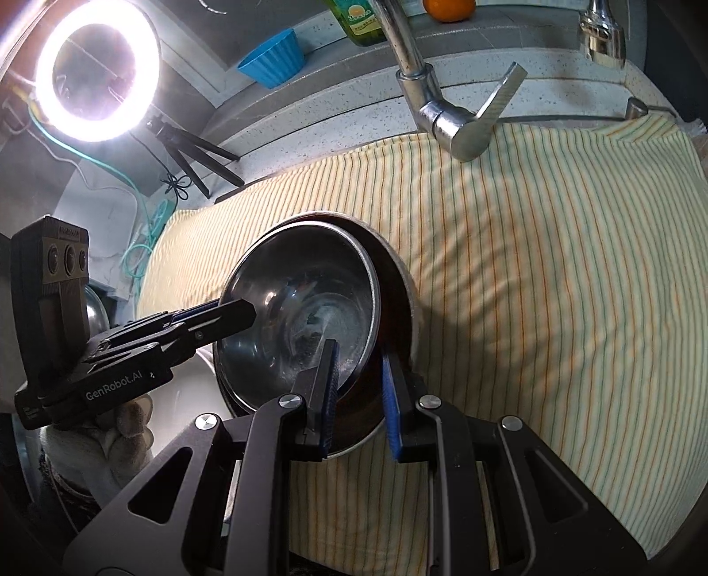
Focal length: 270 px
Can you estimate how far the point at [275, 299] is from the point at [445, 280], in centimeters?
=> 12.1 cm
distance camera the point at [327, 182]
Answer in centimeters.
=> 28.1 cm
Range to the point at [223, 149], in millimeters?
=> 442 mm
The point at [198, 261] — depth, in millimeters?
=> 350 mm
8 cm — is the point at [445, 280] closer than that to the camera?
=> No
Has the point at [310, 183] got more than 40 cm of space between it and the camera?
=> No
